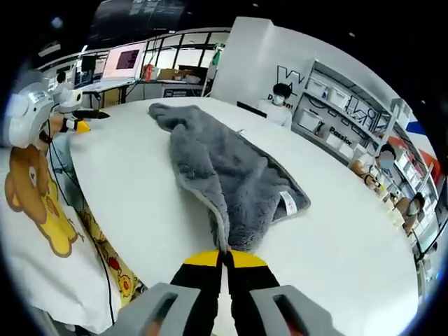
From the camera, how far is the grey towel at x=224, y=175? 0.317 meters
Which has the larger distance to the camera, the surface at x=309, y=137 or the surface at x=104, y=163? The surface at x=309, y=137
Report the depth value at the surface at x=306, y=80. 1.622 meters
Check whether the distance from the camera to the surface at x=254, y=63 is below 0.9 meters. No
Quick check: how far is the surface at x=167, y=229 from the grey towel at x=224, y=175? 0.169 meters
